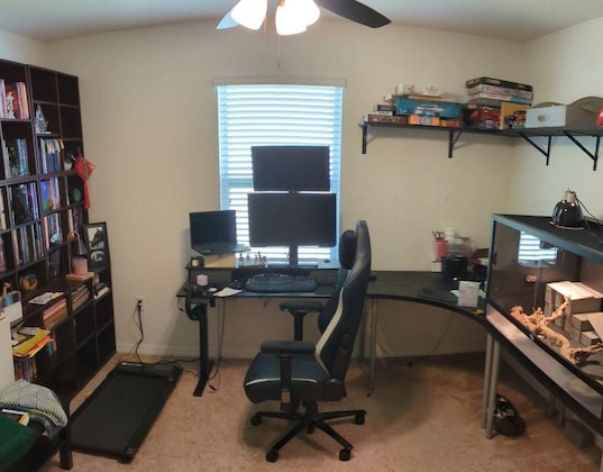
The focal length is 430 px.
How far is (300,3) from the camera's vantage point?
4.81 feet

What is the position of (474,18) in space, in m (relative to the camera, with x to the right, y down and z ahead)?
(1.06, -1.34, 2.58)

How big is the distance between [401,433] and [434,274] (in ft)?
3.85

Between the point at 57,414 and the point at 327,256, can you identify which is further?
the point at 327,256

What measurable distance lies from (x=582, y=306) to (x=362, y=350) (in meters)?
1.69

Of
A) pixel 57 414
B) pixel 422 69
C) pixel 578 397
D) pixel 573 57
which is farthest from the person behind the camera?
pixel 422 69

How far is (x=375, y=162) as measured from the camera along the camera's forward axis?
10.4 ft

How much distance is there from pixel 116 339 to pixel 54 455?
1213 millimetres

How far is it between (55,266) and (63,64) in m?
1.43

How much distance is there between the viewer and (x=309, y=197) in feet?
9.64

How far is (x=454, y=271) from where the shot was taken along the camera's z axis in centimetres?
307

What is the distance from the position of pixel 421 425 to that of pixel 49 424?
2.02 meters

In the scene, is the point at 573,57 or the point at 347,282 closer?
the point at 347,282

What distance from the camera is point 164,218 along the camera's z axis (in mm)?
3245

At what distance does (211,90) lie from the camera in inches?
120

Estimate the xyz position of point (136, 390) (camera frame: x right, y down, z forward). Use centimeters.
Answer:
(-110, 103, 293)

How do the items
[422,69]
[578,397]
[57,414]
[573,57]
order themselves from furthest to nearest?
[422,69] → [573,57] → [57,414] → [578,397]

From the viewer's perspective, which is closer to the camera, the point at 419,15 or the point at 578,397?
the point at 578,397

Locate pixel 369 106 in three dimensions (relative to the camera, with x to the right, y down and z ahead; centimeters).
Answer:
(50, -94, 308)

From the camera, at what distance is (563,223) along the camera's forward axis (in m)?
2.09

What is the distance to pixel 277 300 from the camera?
338 centimetres

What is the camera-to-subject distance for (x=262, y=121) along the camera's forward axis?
3132mm

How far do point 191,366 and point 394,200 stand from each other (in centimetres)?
199
